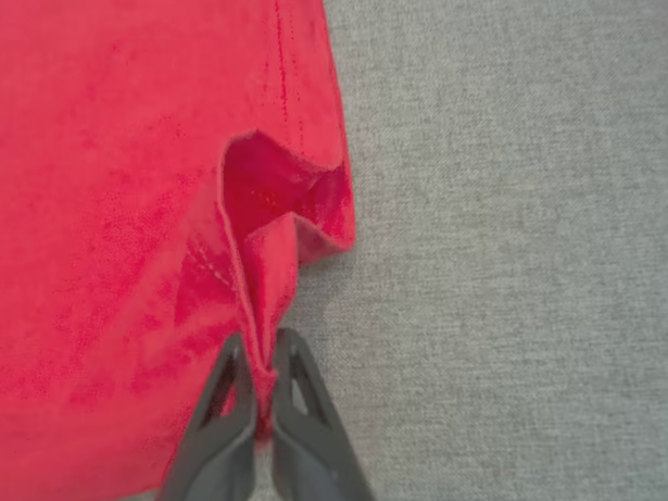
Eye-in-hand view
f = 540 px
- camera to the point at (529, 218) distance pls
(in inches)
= 6.7
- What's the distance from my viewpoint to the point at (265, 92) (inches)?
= 7.1
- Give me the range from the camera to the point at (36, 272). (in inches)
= 6.2
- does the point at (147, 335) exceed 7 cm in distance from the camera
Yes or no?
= yes
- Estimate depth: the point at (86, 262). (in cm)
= 15.8
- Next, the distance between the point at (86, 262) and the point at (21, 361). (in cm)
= 3.6
